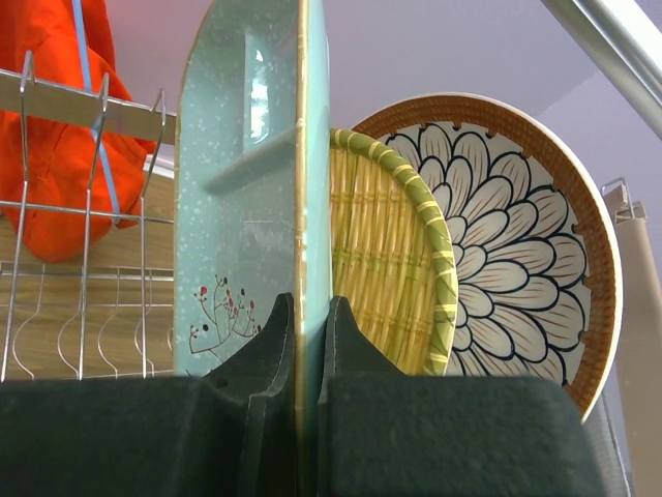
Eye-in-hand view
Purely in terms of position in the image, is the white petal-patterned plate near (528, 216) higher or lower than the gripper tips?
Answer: In the image, the white petal-patterned plate near (528, 216) appears higher than the gripper tips.
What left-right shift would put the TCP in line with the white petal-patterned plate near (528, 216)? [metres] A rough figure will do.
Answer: Estimate: 0.10 m right.
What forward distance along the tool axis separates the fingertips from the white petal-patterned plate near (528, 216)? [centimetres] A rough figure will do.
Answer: Estimated 5 cm.
